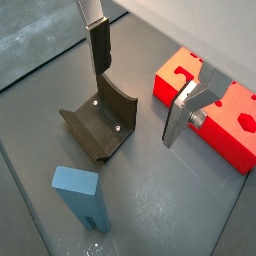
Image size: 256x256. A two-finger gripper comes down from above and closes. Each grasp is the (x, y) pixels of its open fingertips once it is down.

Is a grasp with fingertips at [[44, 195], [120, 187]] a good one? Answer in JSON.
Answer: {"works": true}

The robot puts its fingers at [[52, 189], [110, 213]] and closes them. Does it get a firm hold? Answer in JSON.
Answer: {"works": true}

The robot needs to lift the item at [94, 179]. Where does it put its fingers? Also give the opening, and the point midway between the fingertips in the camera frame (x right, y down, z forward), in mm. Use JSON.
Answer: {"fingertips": [[56, 208], [106, 178]], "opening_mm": 55, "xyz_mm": [-45, 52, 164]}

